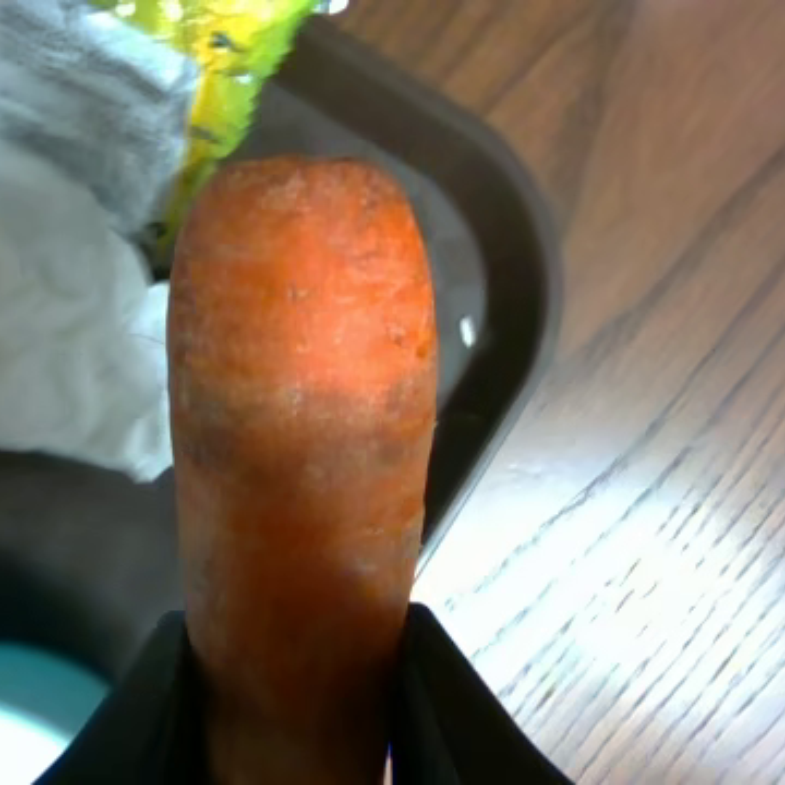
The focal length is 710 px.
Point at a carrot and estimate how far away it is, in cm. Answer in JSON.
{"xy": [304, 328], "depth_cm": 6.7}
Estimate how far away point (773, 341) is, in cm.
18.4
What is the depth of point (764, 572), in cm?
19.0
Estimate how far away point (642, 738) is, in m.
0.195
